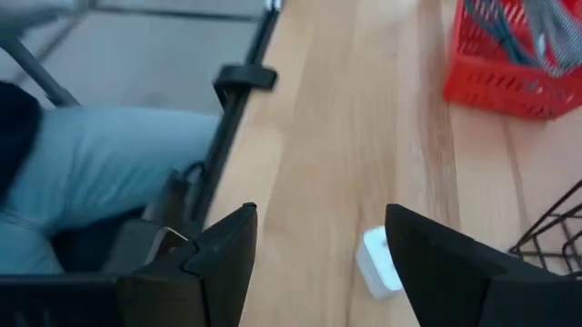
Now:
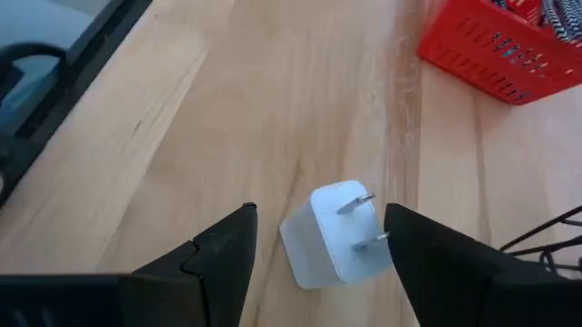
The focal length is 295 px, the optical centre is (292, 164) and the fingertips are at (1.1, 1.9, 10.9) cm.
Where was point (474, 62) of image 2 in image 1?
[492, 97]
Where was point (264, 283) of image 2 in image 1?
[349, 300]
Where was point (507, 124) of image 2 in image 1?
[543, 138]
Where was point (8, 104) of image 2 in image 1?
[186, 203]
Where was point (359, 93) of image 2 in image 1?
[398, 144]
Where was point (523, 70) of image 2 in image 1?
[538, 96]
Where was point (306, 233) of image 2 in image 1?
[367, 260]
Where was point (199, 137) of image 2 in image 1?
[290, 203]
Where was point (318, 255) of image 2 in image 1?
[377, 274]
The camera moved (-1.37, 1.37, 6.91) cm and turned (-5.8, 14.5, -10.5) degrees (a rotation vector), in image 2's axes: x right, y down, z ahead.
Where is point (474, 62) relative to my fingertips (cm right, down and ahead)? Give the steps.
Same point in image 1: (492, 97)
Lens distortion: small
With the camera's turn undone = (492, 97) rotated by (5.8, -14.5, 10.5) degrees = (410, 103)
Parallax in x = 410 - 474 = -64 px
Pixels from centre = 410 - 292 = 118 px
Depth = (focal length * move right - pixels from centre * move ahead) / parallax = (295 * (-1.37) - 118 * 6.91) / (-64) = (-404.15 - 815.38) / (-64) = -1219.53 / (-64) = 19.1 cm
Right of the camera ~ 11.9 cm
Down from the camera ~ -6.7 cm
From the fingertips = (right, down, depth) - fingertips = (11.9, -6.7, 19.1) - (1.1, 1.9, 10.9) = (10.8, -8.6, 8.2) cm
Between the fingers? no
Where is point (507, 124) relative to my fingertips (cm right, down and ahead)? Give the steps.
Same point in image 1: (543, 138)
Lens distortion: small
With the camera's turn undone = (543, 138) rotated by (5.8, -14.5, 10.5) degrees = (439, 147)
Parallax in x = 439 - 507 = -68 px
Pixels from centre = 439 - 292 = 147 px
Depth = (focal length * move right - pixels from centre * move ahead) / parallax = (295 * (-1.37) - 147 * 6.91) / (-68) = (-404.15 - 1015.77) / (-68) = -1419.92 / (-68) = 20.9 cm
Right of the camera ~ 15.4 cm
Down from the camera ~ -2.8 cm
From the fingertips = (right, down, depth) - fingertips = (15.4, -2.8, 20.9) - (1.1, 1.9, 10.9) = (14.3, -4.7, 10.0) cm
Between the fingers? no
